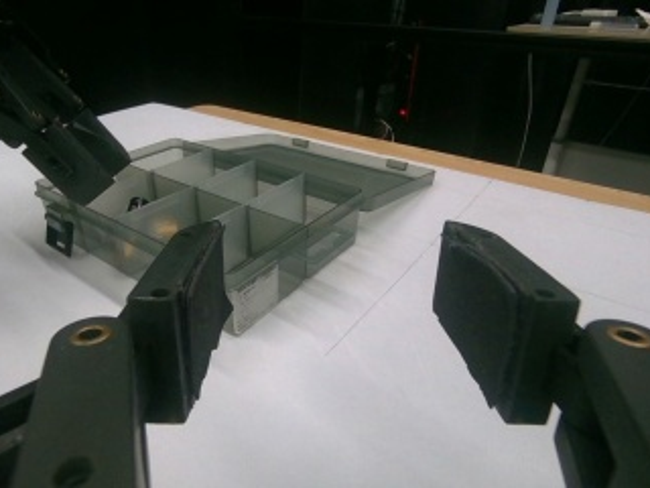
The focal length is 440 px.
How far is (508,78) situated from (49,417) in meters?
1.83

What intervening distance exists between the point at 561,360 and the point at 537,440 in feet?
0.45

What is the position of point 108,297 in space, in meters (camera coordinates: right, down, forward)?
(-0.129, 0.032, 0.255)

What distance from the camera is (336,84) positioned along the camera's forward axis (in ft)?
5.58

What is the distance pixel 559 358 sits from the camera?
0.08 metres

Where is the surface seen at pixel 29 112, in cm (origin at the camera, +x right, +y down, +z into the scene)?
(-14.0, -6.2, 19.9)

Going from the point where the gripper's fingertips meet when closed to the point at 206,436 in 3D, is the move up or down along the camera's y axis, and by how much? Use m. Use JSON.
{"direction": "down", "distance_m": 0.073}

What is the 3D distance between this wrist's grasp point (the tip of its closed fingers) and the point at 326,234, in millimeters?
157

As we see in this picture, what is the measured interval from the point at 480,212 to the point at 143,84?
1.09 m

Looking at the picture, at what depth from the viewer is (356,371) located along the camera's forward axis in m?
0.21

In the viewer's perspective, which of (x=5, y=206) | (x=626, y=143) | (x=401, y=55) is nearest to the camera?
(x=5, y=206)

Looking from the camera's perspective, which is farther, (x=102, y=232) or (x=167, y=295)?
(x=102, y=232)

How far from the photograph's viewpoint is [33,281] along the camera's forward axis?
26.4 centimetres

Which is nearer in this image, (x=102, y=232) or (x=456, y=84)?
(x=102, y=232)

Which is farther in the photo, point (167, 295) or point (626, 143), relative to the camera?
point (626, 143)

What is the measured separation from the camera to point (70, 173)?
0.22 m

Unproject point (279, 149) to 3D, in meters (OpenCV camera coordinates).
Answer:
(-0.051, -0.105, 0.487)

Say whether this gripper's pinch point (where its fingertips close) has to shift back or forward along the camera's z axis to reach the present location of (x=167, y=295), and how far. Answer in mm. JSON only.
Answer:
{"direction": "back", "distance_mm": 40}

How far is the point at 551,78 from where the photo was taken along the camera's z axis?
154.8 cm

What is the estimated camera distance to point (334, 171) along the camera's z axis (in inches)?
17.07

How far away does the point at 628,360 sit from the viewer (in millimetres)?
65

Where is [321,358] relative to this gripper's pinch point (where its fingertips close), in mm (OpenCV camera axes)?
(-3, 51, 108)

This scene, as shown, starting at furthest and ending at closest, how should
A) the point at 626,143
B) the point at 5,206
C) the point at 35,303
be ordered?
the point at 626,143
the point at 5,206
the point at 35,303

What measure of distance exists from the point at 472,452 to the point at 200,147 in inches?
11.95

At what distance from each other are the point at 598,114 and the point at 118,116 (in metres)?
1.57

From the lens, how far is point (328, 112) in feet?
5.69

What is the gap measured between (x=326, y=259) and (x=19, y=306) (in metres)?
0.18
